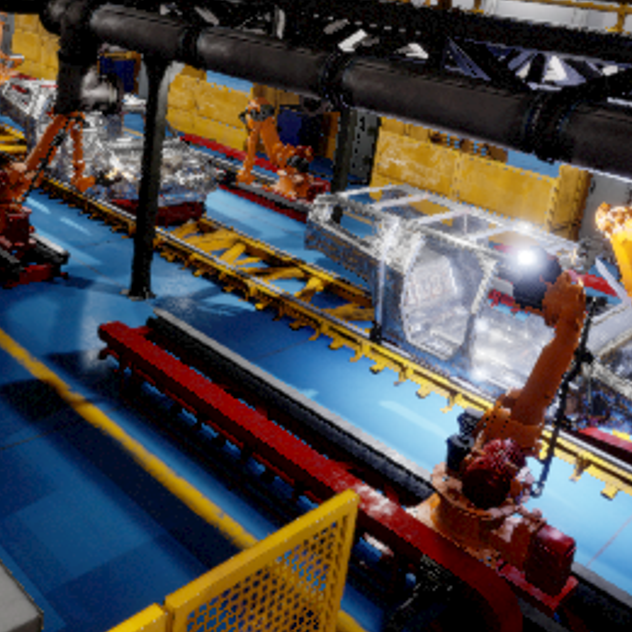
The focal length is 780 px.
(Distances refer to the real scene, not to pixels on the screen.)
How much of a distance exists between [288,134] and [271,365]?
11.2m

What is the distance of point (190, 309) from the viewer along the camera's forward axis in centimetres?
1018

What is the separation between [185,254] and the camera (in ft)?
38.3

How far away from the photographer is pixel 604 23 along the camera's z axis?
1177 inches

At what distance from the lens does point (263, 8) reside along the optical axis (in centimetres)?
771

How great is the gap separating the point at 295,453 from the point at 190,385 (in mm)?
1278

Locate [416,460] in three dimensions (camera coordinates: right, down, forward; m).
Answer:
(0.94, 1.30, 7.92)

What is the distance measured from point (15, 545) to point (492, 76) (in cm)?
519

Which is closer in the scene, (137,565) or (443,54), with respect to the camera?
(137,565)

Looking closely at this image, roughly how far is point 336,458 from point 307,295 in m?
3.63

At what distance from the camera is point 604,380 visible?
24.9 feet

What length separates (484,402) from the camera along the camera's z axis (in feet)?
28.6

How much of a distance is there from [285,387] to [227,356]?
2.62 feet

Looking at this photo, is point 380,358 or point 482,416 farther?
point 380,358

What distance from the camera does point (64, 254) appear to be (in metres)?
10.2

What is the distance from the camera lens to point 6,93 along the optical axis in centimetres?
1381

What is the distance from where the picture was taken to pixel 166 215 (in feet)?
40.7

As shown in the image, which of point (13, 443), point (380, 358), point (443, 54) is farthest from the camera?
point (380, 358)

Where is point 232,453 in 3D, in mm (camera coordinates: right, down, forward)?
(-796, 1194, 7525)

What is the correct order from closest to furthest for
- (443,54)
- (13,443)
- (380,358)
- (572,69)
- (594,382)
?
(443,54) < (13,443) < (594,382) < (572,69) < (380,358)

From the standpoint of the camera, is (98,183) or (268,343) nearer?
(268,343)

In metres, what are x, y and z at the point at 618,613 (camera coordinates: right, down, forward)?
(2.11, 2.01, 6.12)

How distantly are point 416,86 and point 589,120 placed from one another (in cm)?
143
